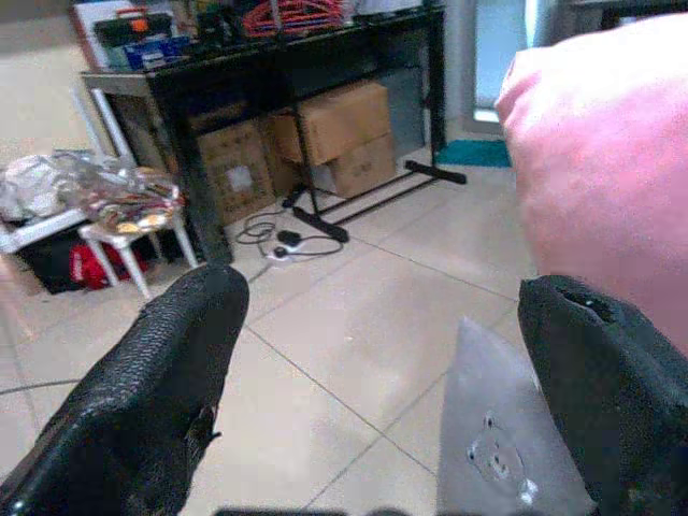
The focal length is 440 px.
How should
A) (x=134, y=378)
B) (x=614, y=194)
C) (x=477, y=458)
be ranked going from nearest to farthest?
(x=134, y=378) < (x=614, y=194) < (x=477, y=458)

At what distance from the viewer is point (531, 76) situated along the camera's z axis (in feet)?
1.038

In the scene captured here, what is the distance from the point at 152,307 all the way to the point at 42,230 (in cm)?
172.5

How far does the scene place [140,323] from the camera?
71mm

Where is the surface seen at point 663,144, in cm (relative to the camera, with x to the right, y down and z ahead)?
(16.8, -6.1, 23.6)

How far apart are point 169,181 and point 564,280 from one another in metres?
1.484

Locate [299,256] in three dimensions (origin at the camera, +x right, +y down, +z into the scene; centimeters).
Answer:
(-18.6, -0.6, 156.0)

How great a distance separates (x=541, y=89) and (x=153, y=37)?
1651 millimetres

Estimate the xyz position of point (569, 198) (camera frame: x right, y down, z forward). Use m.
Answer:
(0.141, -0.039, 0.284)

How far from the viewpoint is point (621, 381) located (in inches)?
2.68

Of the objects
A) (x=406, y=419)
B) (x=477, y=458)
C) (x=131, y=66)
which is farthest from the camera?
(x=131, y=66)

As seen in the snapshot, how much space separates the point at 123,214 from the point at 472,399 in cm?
119.0

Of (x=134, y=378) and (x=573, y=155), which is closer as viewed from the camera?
(x=134, y=378)

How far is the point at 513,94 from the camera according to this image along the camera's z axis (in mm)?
330

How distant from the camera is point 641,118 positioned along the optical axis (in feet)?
0.806

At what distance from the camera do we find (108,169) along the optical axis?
1286mm

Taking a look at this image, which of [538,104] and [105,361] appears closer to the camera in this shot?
[105,361]

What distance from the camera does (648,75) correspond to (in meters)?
0.247

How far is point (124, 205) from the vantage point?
1.326 meters

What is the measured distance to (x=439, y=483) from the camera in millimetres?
649

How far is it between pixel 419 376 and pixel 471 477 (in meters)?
0.490

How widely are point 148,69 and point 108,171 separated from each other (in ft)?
1.073

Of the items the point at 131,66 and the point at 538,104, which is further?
the point at 131,66
